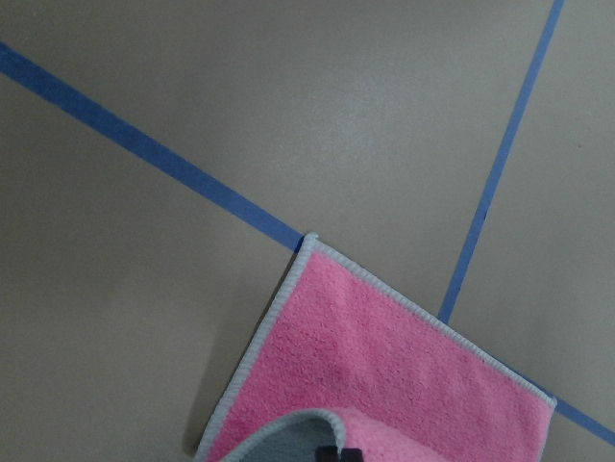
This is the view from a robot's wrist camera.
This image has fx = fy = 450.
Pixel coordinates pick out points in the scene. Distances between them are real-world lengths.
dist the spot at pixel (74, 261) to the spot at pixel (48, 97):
67 mm
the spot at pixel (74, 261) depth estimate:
185 mm
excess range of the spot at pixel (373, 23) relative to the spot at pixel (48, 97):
77 mm
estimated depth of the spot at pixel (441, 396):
275 mm
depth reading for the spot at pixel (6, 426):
173 mm
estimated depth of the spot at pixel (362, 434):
186 mm
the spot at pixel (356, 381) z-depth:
246 mm
